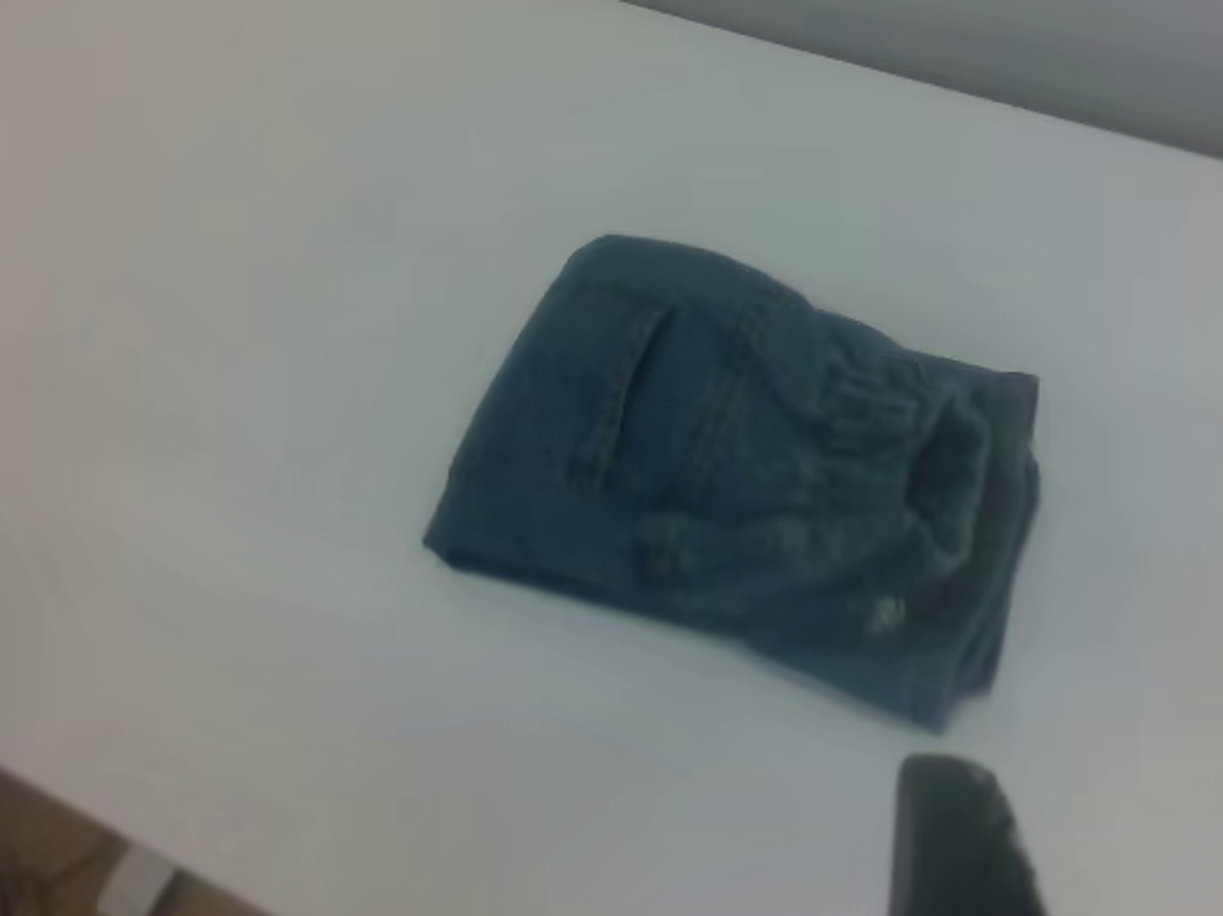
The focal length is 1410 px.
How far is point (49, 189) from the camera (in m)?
0.866
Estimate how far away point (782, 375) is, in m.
0.667
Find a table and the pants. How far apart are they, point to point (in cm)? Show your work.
Table: pixel (231, 252), depth ≈ 82.5 cm
Pants: pixel (694, 463), depth ≈ 66.6 cm
Gap across the image ≈ 29.4 cm
Depth gap = 82.5 - 66.6 = 15.9 cm
Total distance = √(gap across the image² + depth gap²) = √(29.4² + 15.9²) = 33.4 cm
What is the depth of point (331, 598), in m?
0.697
